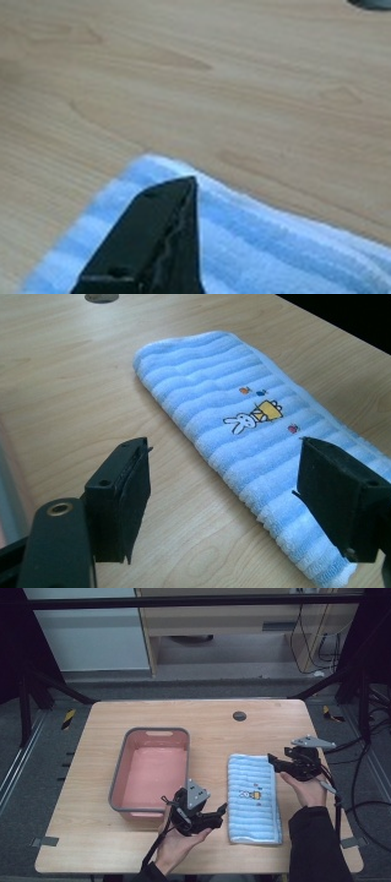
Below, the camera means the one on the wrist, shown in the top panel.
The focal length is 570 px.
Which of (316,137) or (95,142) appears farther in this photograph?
(95,142)

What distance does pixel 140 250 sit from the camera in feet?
0.253

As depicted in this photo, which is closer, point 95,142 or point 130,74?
point 95,142

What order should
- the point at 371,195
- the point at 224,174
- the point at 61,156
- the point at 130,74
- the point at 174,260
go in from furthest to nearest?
the point at 130,74, the point at 61,156, the point at 224,174, the point at 371,195, the point at 174,260

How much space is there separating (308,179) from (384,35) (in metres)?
0.110

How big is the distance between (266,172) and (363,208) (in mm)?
47

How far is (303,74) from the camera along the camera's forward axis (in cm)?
29.6

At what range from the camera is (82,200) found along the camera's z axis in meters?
0.265

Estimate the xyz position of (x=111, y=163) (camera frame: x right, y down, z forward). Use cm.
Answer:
(-3.8, 0.8, 27.7)

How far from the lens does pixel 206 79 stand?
306 mm

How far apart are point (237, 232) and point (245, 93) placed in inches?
3.99

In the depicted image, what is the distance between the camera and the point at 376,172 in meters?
0.244

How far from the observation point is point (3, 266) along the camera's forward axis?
0.248m

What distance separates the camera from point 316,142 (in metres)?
0.262

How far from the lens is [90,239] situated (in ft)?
0.730

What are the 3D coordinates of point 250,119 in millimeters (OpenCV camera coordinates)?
(28, -13, 280)

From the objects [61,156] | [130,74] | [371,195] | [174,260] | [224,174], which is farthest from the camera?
[130,74]

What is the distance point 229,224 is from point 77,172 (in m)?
0.093

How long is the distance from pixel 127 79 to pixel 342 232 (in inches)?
6.15

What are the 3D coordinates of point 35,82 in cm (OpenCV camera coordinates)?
(-8.4, -3.4, 32.8)

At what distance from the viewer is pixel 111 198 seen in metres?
0.232

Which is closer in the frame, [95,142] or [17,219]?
[17,219]

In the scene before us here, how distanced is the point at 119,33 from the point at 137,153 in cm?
10.0
